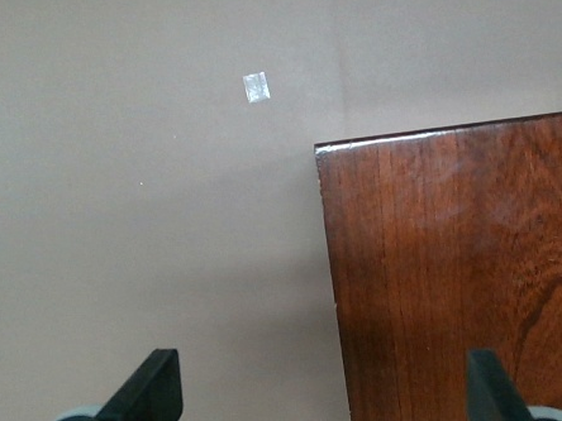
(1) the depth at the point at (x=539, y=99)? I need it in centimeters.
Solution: Approximately 51.2 cm
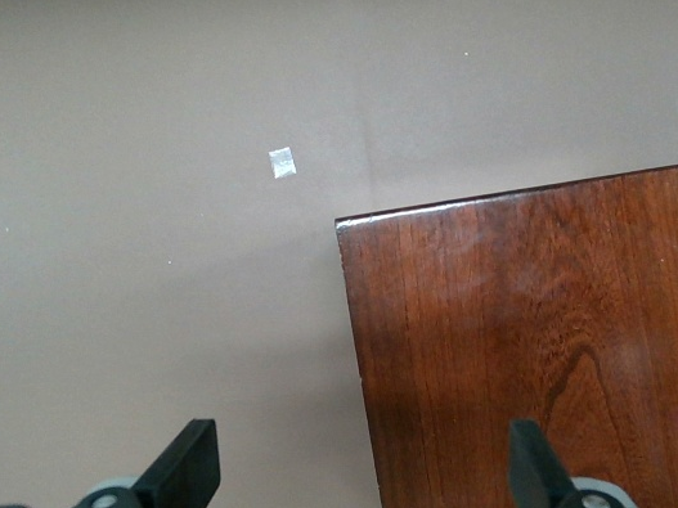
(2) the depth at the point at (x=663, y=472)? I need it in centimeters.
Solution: Approximately 33.8 cm
